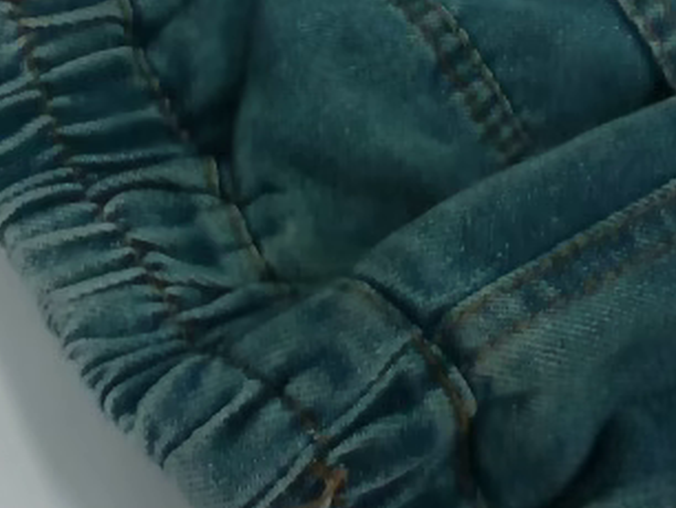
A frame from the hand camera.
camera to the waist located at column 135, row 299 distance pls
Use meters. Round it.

0.24 meters

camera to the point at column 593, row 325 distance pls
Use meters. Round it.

0.24 meters

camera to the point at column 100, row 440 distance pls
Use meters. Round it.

0.25 meters

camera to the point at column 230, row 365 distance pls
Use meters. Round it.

0.23 meters

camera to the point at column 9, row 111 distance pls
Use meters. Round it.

0.25 meters

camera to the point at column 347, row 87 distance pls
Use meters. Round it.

0.27 meters

